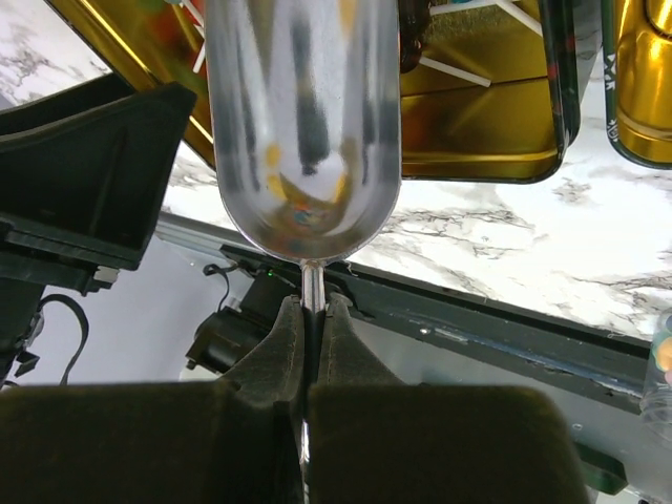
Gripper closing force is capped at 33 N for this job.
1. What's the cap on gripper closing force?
33 N
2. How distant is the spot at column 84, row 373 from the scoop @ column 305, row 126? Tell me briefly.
Just about 67.7 centimetres.
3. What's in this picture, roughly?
A dark gripper holds a shiny metal scoop over gold-lined tins, one with white-stick items in it, on a white marble-patterned surface.
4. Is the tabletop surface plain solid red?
No, it's white with grey marbling.
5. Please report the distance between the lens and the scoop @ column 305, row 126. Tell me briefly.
Roughly 11.1 centimetres from the viewpoint.
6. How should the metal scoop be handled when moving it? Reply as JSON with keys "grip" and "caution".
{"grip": "hold it firmly by the thin handle", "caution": "keep the bowl level and don't let it knock the tins"}
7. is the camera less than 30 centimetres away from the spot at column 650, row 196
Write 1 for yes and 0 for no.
1
